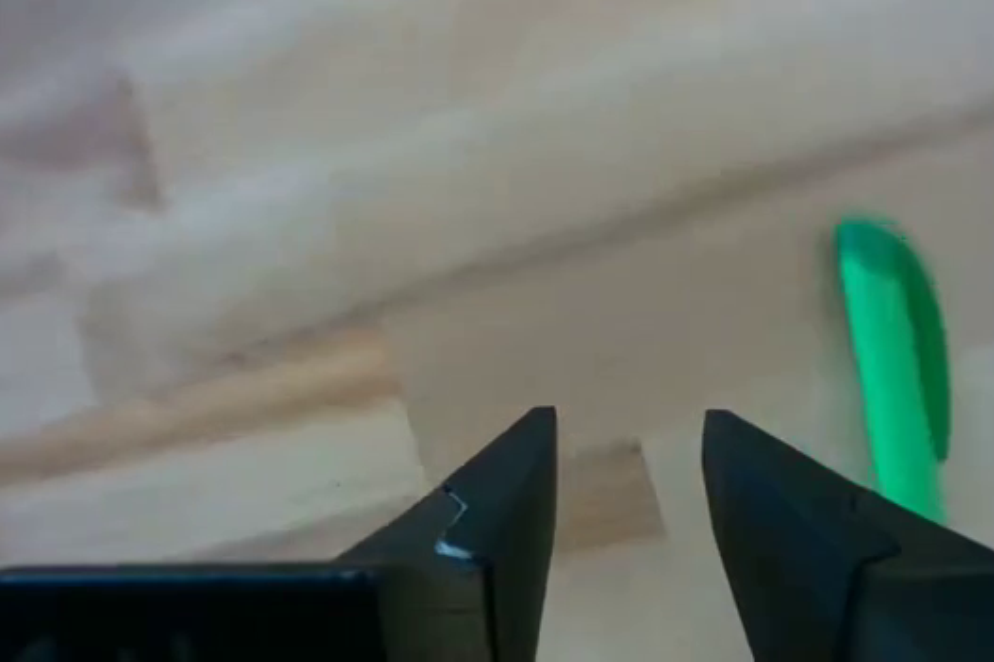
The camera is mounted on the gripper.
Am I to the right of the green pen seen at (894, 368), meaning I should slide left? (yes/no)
No.
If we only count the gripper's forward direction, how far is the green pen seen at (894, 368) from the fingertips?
About 24mm.
